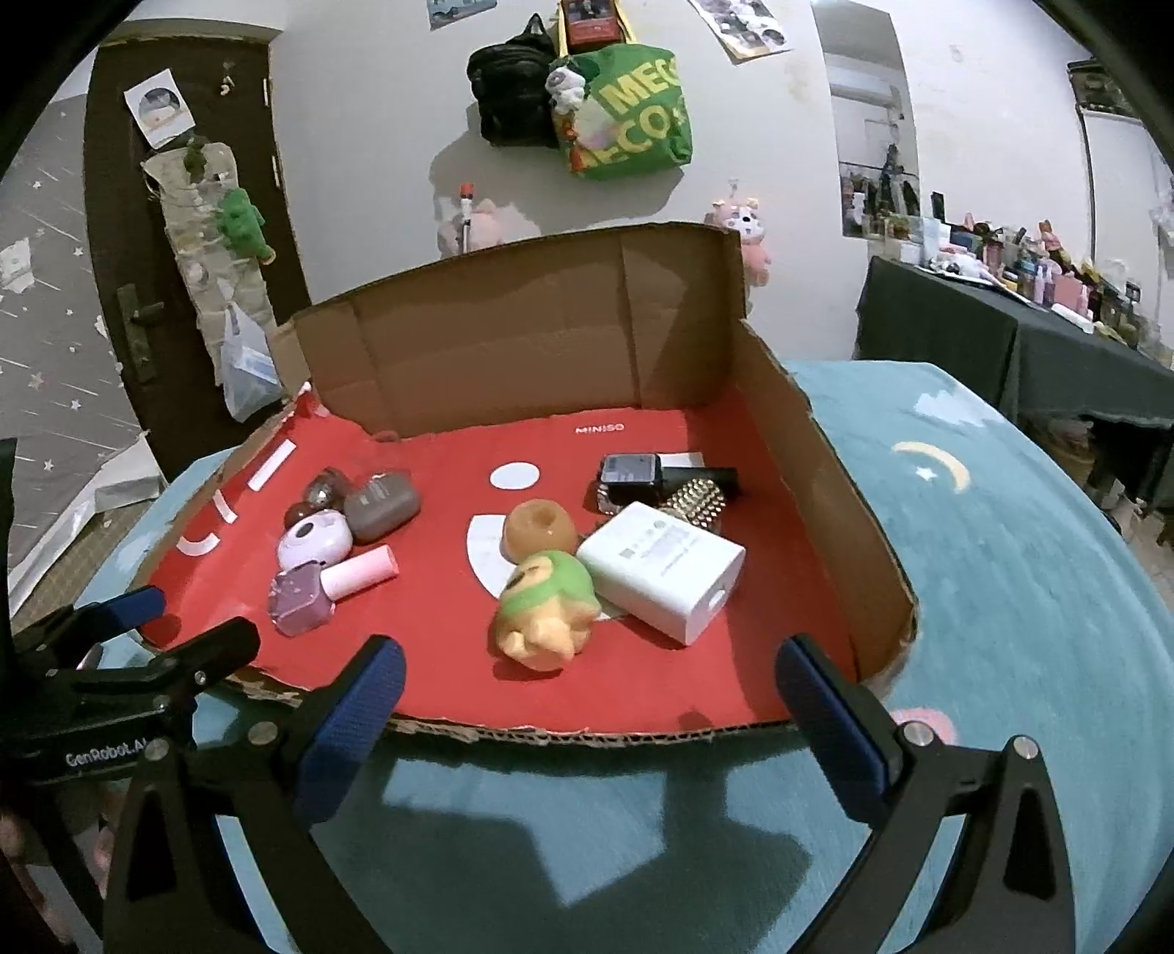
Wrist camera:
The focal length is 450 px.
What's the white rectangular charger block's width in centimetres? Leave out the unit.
6.3
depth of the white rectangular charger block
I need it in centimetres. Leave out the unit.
17.2
